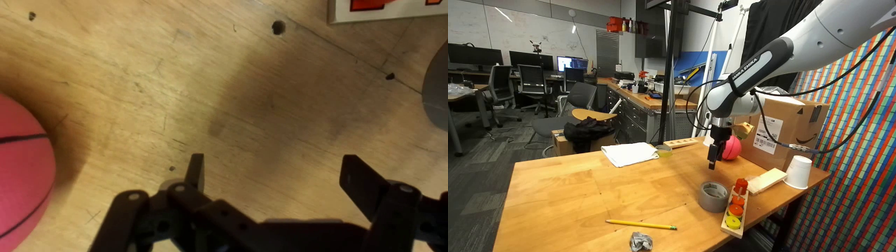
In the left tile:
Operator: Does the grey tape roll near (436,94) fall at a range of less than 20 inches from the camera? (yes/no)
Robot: yes
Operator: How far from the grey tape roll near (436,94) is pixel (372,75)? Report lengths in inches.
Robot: roughly 1.8 inches
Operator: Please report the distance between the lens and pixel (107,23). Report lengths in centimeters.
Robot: About 17.7 centimeters.
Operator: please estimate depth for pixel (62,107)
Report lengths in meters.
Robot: It's roughly 0.193 meters from the lens.
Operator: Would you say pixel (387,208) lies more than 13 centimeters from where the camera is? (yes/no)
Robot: no
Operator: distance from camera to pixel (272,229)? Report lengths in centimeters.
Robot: That's 9.0 centimeters.
